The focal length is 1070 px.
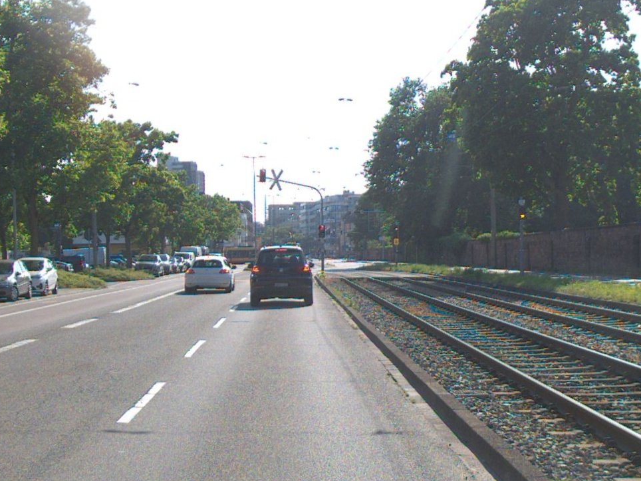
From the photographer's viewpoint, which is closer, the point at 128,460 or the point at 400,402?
the point at 128,460

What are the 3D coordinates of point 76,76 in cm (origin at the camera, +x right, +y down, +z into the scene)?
(-1020, -651, 4469)

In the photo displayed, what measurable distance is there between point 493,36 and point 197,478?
5089 centimetres

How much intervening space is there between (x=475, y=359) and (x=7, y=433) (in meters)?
7.26

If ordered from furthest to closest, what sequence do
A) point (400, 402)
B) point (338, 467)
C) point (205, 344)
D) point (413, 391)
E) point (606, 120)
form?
1. point (606, 120)
2. point (205, 344)
3. point (413, 391)
4. point (400, 402)
5. point (338, 467)

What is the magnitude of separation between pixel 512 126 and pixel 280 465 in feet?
178

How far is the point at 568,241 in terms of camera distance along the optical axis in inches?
2162

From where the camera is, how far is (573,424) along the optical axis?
30.3 feet

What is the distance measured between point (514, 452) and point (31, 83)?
41255 mm

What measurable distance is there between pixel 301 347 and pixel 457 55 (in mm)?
44710

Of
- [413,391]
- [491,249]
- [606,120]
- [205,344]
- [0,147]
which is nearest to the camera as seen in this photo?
[413,391]

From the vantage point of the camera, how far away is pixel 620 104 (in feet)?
181

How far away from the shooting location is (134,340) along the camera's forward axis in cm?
1744

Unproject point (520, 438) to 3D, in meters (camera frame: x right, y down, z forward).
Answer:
(1.49, 1.41, 8.01)

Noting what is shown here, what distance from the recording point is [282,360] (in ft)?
47.8

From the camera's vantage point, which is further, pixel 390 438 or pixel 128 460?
pixel 390 438

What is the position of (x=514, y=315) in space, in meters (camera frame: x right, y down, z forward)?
(4.24, 1.54, 23.46)

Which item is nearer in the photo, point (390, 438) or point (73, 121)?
point (390, 438)

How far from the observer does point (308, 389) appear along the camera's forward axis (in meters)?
11.6

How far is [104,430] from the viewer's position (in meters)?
8.99

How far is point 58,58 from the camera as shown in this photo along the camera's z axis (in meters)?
45.1

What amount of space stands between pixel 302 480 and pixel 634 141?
173 feet

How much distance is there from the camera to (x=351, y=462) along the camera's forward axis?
7701mm
